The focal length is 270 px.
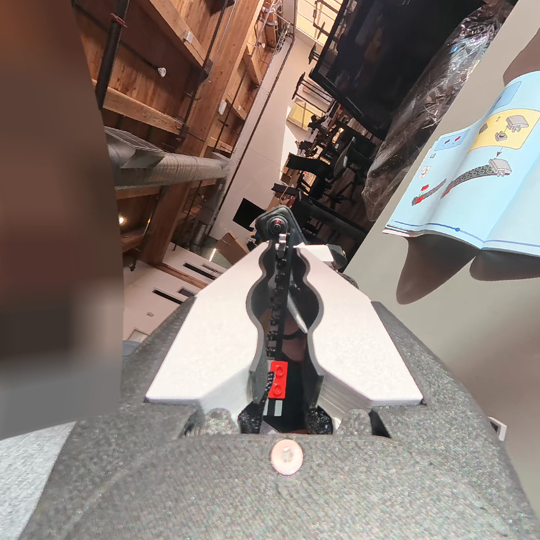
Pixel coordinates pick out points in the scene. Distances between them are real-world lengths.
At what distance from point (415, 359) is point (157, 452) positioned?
65 mm

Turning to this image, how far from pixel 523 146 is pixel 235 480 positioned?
26.2 cm

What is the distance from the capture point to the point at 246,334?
8.1 cm

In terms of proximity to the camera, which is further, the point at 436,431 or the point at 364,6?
the point at 364,6

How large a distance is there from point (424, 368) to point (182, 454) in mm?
62

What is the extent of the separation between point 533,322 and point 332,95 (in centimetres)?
133.8

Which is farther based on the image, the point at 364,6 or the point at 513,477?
the point at 364,6

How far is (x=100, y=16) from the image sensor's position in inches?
116.46

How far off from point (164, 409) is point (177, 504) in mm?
21

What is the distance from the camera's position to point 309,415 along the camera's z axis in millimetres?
127

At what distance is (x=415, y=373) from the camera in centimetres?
6.8

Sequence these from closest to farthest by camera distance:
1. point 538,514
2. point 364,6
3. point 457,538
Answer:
point 457,538, point 538,514, point 364,6

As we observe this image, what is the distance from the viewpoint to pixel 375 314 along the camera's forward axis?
0.09 m

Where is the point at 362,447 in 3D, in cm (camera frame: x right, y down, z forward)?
(1.8, 3.5, 5.0)

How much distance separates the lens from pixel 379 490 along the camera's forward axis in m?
0.04

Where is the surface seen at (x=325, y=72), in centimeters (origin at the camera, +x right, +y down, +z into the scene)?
(24.8, -85.1, 115.9)

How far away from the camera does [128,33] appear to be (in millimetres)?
3367

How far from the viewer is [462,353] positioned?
0.17m

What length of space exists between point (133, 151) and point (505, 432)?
326.0 cm

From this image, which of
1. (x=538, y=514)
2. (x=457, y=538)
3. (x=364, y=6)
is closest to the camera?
(x=457, y=538)

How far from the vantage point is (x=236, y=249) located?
102.42 inches

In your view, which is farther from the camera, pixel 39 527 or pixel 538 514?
pixel 538 514

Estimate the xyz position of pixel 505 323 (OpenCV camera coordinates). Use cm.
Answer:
(14.5, 3.3, 15.4)
